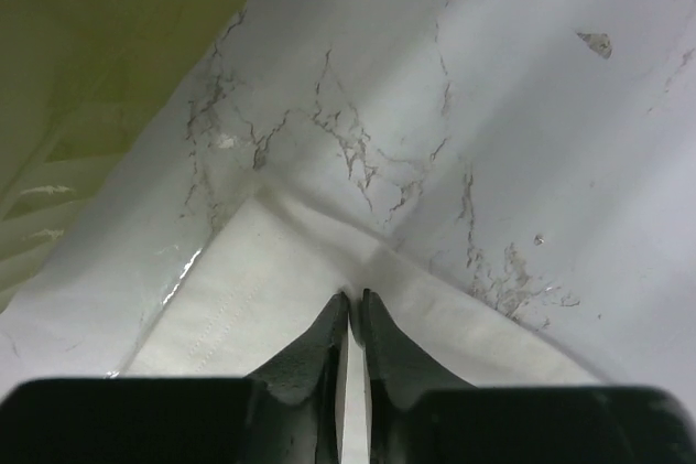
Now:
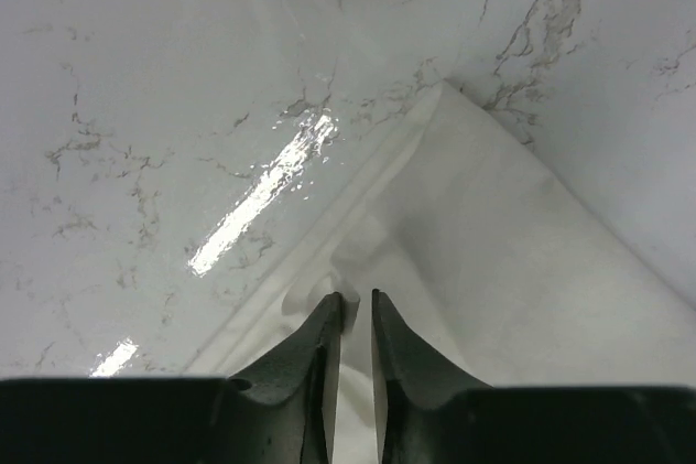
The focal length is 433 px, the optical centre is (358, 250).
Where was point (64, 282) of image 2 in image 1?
out of view
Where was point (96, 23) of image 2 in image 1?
out of view
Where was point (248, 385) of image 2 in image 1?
on the gripper
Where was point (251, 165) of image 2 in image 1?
out of view
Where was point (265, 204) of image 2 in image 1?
out of view
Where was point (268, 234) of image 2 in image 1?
out of view
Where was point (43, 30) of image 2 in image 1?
out of view
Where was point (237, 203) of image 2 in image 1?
out of view
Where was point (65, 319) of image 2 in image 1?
out of view
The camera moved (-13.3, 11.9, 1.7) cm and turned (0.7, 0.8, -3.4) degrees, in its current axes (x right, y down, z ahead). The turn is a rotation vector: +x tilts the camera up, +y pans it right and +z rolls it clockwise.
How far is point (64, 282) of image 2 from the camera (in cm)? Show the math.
In image 1: out of view, so can't triangulate
Estimated depth ≈ 18.0 cm
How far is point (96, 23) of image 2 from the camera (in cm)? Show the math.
In image 1: out of view, so can't triangulate
Estimated depth ≈ 15.5 cm
